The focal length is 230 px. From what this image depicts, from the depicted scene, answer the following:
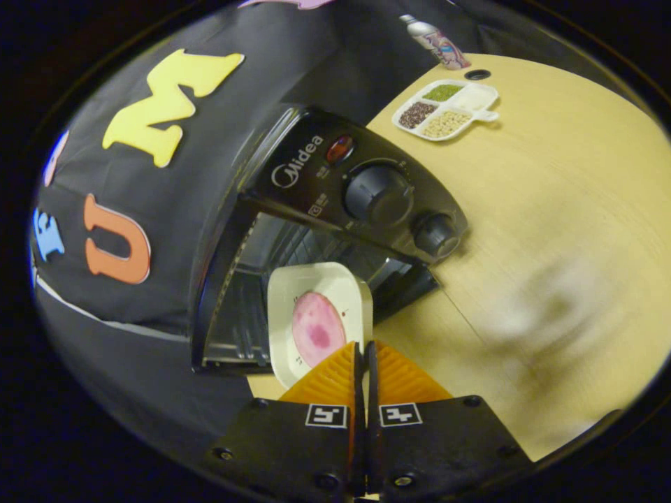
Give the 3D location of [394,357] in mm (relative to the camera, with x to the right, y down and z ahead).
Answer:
(33, 71, 116)

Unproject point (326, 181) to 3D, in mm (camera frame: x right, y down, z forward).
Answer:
(-6, -42, 114)

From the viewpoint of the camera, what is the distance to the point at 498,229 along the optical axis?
17.8cm

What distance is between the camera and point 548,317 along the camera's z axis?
0.117 meters

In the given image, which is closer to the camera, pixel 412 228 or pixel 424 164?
pixel 412 228

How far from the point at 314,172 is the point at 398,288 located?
0.539 feet

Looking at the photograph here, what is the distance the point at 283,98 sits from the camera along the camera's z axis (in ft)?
1.249

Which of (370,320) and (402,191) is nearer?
(402,191)

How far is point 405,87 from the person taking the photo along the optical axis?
16.02 inches

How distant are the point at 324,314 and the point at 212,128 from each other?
50.0 cm

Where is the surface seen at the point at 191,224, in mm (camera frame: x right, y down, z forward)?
(-366, -78, 482)

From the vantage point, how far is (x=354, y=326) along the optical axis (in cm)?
16.0

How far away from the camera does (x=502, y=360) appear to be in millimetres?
138

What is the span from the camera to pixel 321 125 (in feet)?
0.302

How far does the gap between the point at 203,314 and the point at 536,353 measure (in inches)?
11.24

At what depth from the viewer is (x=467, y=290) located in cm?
19.0

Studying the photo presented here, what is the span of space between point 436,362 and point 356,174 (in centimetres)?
21.2

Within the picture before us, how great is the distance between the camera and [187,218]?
470mm

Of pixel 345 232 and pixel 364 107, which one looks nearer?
pixel 345 232

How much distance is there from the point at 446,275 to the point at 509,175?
0.145 m

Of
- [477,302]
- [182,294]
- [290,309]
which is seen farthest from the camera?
[182,294]

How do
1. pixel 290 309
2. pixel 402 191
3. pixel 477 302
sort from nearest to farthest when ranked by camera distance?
pixel 402 191
pixel 477 302
pixel 290 309

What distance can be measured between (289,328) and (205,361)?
0.112 meters
